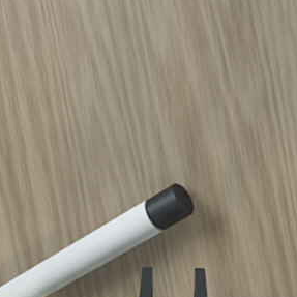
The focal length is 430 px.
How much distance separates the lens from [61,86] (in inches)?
7.06

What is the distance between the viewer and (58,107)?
0.595 feet

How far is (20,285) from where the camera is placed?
18.6 centimetres

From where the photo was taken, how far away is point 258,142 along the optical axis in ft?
0.514

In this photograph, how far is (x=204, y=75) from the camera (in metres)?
0.159

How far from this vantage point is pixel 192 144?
6.49 inches

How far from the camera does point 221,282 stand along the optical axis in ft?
0.556

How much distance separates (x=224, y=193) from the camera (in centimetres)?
16.4

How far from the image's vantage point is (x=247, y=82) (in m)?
0.155
